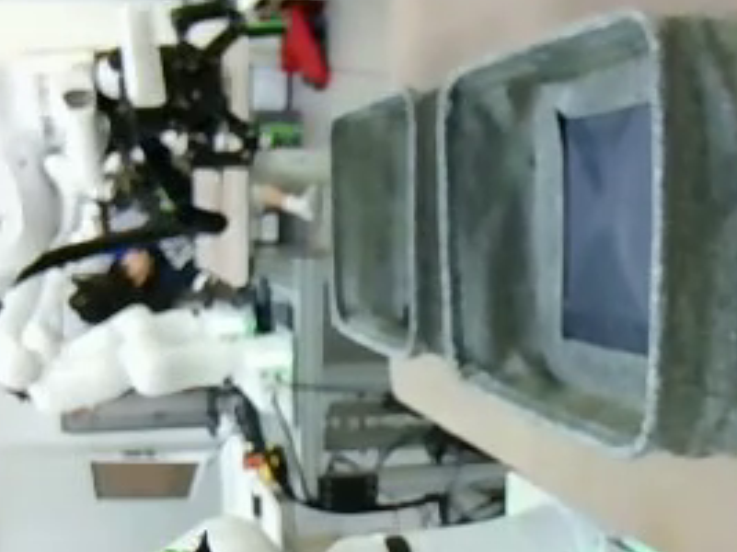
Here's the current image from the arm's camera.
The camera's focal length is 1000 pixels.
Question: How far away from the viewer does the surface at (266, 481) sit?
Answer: Approximately 2.463 meters.

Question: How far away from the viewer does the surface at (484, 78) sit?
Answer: Approximately 0.678 meters.

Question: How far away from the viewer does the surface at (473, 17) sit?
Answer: Approximately 0.886 meters.

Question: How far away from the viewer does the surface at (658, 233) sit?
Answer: Approximately 0.444 meters.

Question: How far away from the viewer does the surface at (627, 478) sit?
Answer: Approximately 0.629 meters.

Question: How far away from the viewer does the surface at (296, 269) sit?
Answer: Approximately 2.442 meters.

